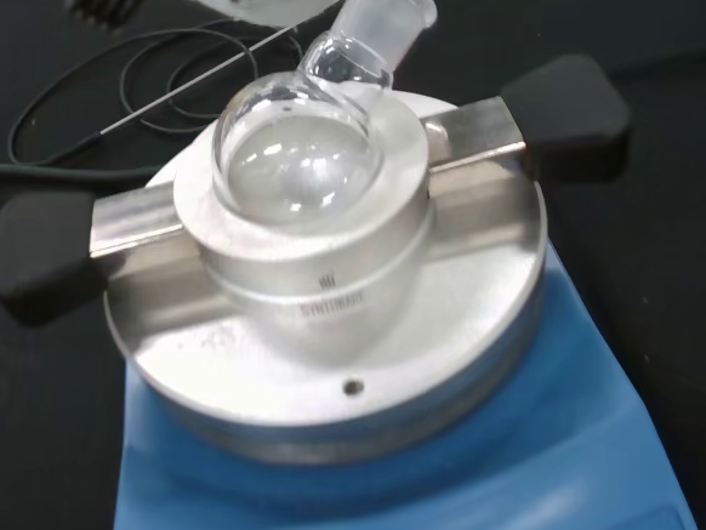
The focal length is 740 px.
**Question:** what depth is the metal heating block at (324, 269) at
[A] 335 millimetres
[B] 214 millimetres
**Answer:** B

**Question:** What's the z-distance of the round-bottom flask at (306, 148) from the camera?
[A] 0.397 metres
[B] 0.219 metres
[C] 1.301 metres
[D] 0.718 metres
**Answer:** B

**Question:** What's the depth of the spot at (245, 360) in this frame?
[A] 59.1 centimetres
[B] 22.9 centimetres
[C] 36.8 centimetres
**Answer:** B

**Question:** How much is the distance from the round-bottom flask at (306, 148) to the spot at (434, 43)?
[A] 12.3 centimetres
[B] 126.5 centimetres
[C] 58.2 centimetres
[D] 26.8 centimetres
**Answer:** D

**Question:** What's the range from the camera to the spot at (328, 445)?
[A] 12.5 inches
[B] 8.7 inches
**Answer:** B

